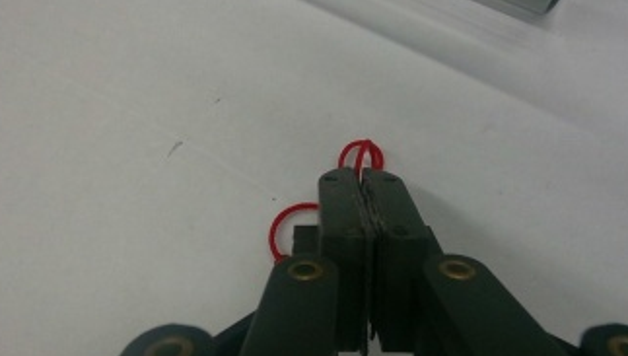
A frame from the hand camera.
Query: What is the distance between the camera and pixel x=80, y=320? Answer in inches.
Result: around 4.5 in
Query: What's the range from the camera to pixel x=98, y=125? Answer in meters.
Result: around 0.131 m
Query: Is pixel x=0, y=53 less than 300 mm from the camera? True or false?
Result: true
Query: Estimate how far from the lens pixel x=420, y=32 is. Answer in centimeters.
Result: around 13.0 cm
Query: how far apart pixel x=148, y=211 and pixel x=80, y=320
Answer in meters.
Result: around 0.033 m
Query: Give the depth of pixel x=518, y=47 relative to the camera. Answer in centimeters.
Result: around 12.5 cm
